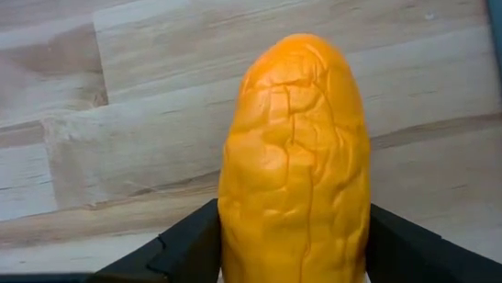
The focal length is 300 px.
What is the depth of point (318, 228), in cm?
8.3
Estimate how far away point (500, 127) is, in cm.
12.6
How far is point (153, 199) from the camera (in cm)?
13.7
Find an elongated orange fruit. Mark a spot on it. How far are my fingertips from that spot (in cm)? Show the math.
Where the fingertips would meet: at (290, 212), depth ≈ 11.0 cm
Elongated orange fruit: at (295, 176), depth ≈ 8.3 cm
Forward = object depth - fingertip depth = 8.3 - 11.0 = -2.7 cm
Right of the fingertips ≈ -0.1 cm
Down from the fingertips ≈ -1.5 cm
Total distance = √(forward² + right² + down²) = √((-2.7)² + (-0.1)² + (-1.5)²) = 3.1 cm
